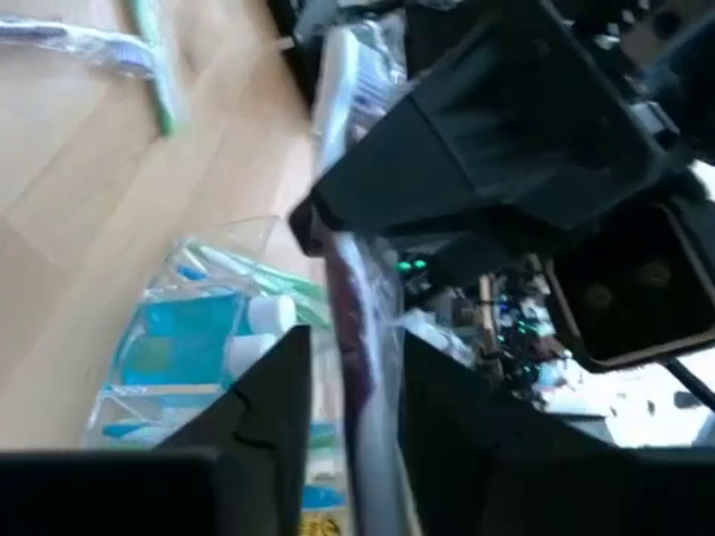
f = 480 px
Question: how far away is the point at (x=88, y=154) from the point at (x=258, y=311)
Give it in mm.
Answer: 132

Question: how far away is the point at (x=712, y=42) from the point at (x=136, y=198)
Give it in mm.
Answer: 280

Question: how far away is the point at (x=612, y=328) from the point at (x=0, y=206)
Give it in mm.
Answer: 259

